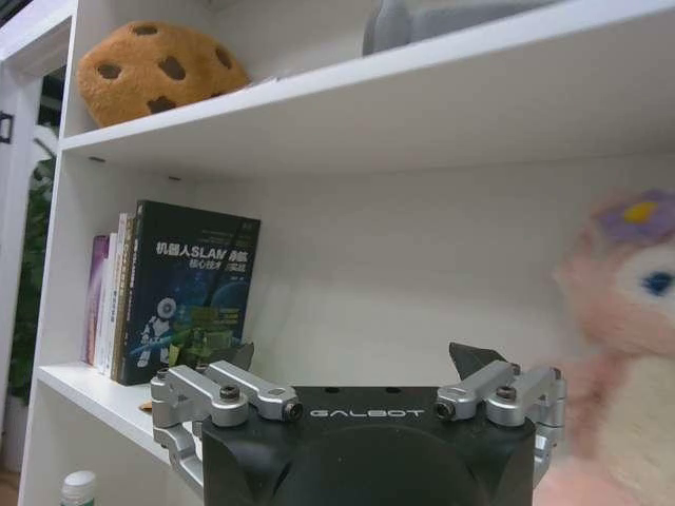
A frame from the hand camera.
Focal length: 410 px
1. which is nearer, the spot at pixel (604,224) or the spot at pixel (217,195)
the spot at pixel (604,224)
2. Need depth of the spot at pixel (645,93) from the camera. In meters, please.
0.276 m
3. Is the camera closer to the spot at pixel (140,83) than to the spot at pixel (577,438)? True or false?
false
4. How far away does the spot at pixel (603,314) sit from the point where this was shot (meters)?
0.315 m
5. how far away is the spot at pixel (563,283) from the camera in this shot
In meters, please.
0.360 m
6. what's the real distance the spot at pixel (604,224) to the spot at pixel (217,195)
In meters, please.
0.616 m
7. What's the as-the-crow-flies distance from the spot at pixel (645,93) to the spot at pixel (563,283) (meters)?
0.158 m
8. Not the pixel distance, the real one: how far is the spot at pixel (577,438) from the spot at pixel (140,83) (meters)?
0.658 m
